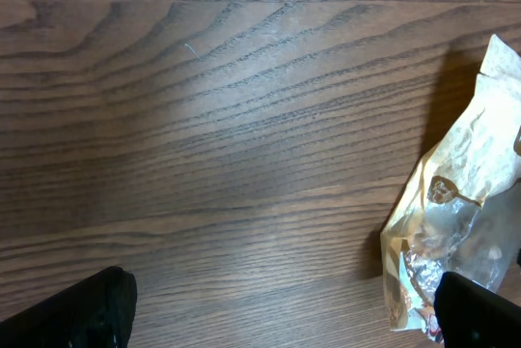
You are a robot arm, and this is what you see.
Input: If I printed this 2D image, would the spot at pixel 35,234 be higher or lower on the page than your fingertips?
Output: Higher
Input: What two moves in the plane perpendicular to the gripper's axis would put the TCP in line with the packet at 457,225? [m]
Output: 0.127 metres right, 0.059 metres down
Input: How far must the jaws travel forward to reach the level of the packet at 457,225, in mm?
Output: Roughly 114 millimetres
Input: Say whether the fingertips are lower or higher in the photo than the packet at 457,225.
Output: Lower
